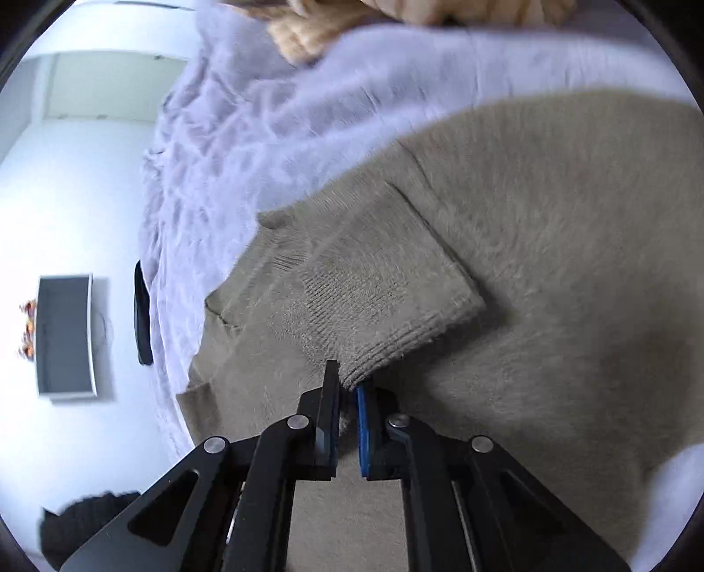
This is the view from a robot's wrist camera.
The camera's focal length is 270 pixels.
closest to cam between the spot at (169, 394) and the ribbed sleeve cuff at (396, 317)?
Answer: Comparing the spot at (169, 394) and the ribbed sleeve cuff at (396, 317), the smaller distance from the camera belongs to the ribbed sleeve cuff at (396, 317).
Check which of the spot at (470, 228) and the spot at (316, 96) is farther from the camera.
Answer: Comparing the spot at (316, 96) and the spot at (470, 228), the more distant object is the spot at (316, 96).
Is it the spot at (257, 267) or the spot at (368, 234) that's closer to the camera?
Answer: When the spot at (257, 267) and the spot at (368, 234) are compared by distance to the camera, the closer is the spot at (368, 234).
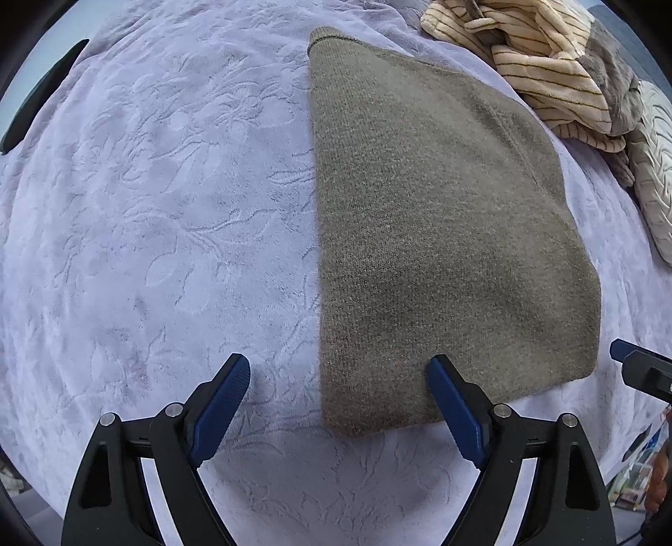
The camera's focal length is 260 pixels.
Check which of the spot at (454, 99) and the spot at (205, 387) is farther from the camera.
Answer: Comparing the spot at (205, 387) and the spot at (454, 99), the more distant object is the spot at (454, 99).
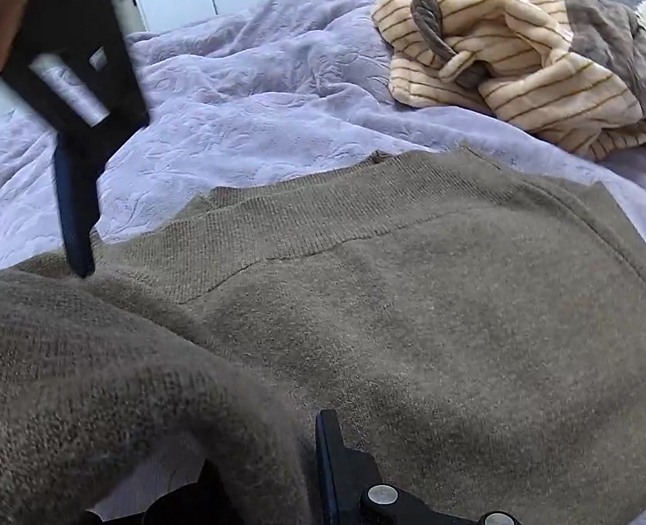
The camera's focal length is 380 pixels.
Check which of the lilac bed cover at (287, 89) and the striped garment at (502, 58) is farther from the camera.
Answer: Comparing the striped garment at (502, 58) and the lilac bed cover at (287, 89), the more distant object is the lilac bed cover.
